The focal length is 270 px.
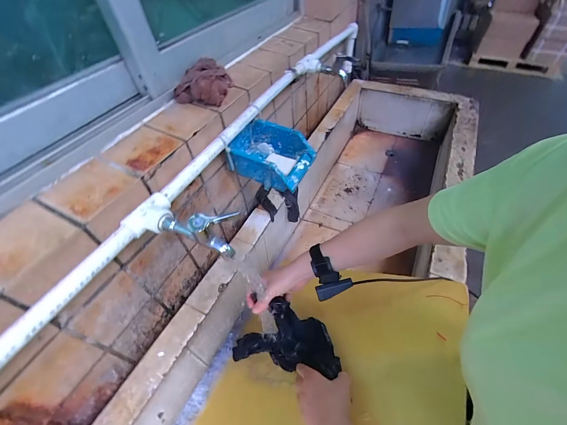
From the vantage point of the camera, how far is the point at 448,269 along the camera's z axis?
1.909 ft

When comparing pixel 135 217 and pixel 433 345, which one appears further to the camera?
pixel 433 345

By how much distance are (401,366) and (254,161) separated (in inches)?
18.30

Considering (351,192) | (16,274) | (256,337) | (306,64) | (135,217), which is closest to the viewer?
(16,274)

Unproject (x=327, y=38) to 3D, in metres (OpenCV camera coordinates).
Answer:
(0.148, -0.583, 0.892)

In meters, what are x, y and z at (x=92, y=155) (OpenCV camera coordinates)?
(-0.318, -0.095, 0.444)

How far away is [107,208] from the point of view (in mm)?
380

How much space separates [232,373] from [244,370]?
30 millimetres

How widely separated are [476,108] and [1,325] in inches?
53.08

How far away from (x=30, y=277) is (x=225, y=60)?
0.60 metres

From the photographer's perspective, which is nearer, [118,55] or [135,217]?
[135,217]

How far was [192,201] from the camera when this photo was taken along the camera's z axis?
0.53 metres

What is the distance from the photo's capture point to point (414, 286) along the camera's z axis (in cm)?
56.1

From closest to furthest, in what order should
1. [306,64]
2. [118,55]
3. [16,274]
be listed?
[16,274], [118,55], [306,64]

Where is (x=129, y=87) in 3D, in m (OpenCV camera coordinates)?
(-0.288, -0.234, 0.501)

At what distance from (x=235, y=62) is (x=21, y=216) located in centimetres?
54.2

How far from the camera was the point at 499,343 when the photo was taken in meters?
0.21

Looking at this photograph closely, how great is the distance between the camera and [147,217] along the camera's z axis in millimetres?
400

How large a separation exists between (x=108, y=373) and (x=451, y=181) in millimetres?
907

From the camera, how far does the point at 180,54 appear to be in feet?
1.80

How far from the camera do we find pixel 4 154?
1.252 feet

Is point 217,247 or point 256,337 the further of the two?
point 256,337

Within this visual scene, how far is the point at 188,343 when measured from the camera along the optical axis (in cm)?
51.5
